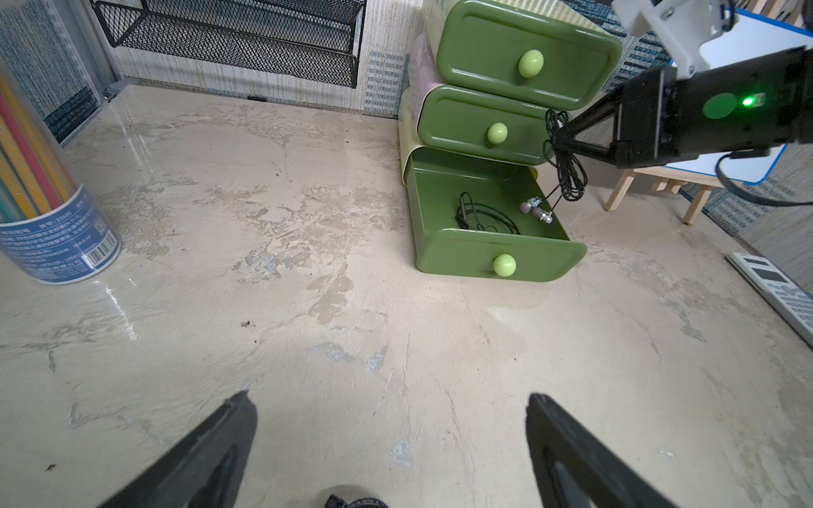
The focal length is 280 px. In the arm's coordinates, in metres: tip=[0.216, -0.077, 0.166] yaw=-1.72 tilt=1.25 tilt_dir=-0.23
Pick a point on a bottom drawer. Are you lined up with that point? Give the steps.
Bottom drawer: pixel (455, 251)
Going straight down, the gripper lands at: (348, 479)
Offset right in the picture ≈ 0.093 m
Offset up in the picture ≈ 0.183 m
Picture right, in the arm's axes = (cos(yaw), sin(yaw)) = (cos(-1.72), sin(-1.72)) = (-0.149, -0.989)
Picture up, in the arm's axes = (-sin(yaw), cos(yaw)) = (0.989, -0.149)
Move = offset right × picture right + offset up × picture up = 0.093 × (-0.149, -0.989) + 0.183 × (0.989, -0.149) = (0.167, -0.119) m
New position = tip + move = (0.216, -0.077) + (0.167, -0.119) = (0.383, -0.196) m
Distance to move = √(0.167² + (-0.119)²) = 0.205 m
Lined up (within 0.02 m)? 0.205 ≥ 0.02, so no
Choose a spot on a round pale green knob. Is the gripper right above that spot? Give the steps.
Round pale green knob: pixel (532, 60)
Going straight down, the gripper lands at: (348, 479)
Offset right in the picture ≈ 0.135 m
Offset up in the picture ≈ 0.296 m
Picture right, in the arm's axes = (cos(yaw), sin(yaw)) = (cos(-1.72), sin(-1.72)) = (-0.149, -0.989)
Picture up, in the arm's axes = (-sin(yaw), cos(yaw)) = (0.989, -0.149)
Move = offset right × picture right + offset up × picture up = 0.135 × (-0.149, -0.989) + 0.296 × (0.989, -0.149) = (0.273, -0.178) m
New position = tip + move = (0.216, -0.077) + (0.273, -0.178) = (0.489, -0.255) m
Distance to move = √(0.273² + (-0.178)²) = 0.326 m
Lined up (within 0.02 m)? 0.326 ≥ 0.02, so no
